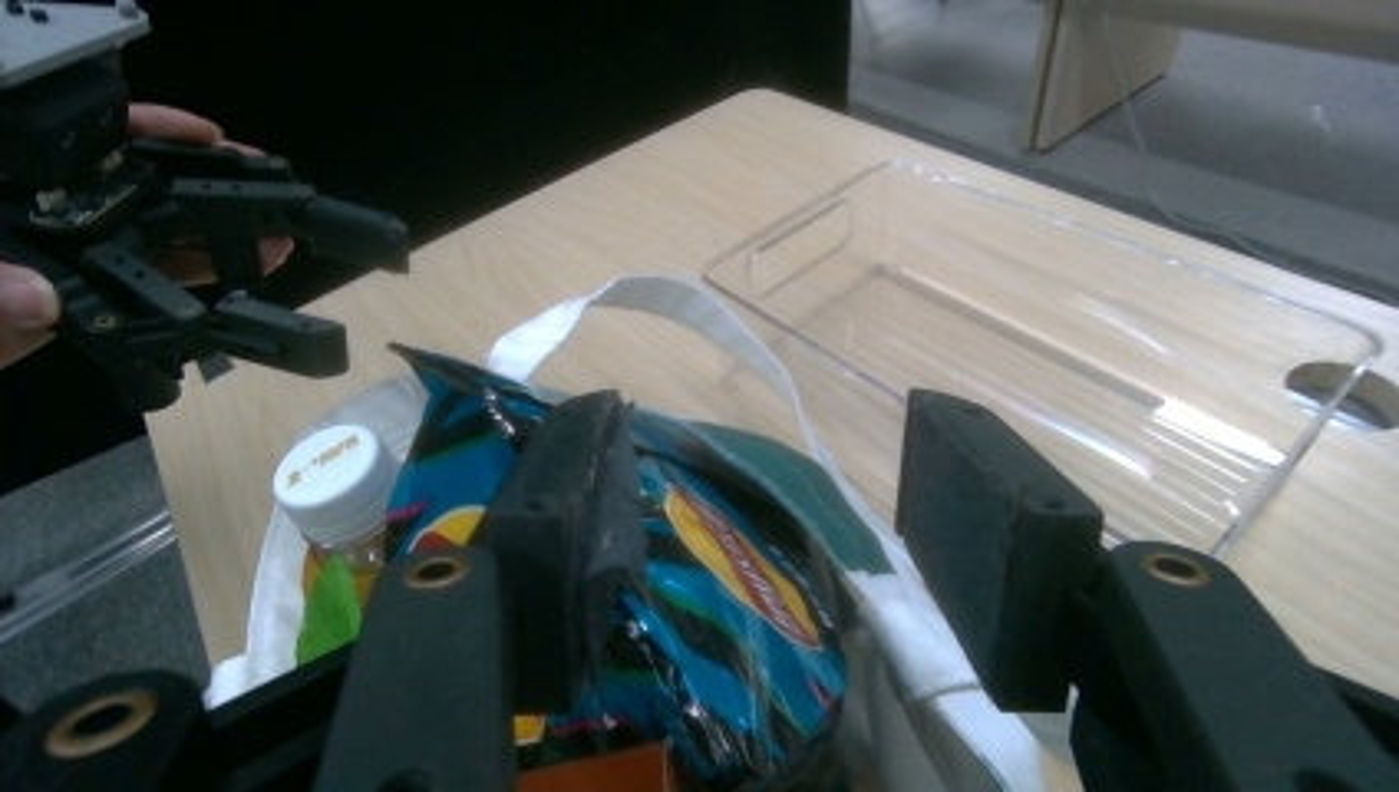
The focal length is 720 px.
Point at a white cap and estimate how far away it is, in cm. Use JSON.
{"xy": [331, 480], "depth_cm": 19.0}
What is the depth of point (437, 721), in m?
0.05
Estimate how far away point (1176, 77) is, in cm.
188.9
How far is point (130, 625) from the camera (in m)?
1.13
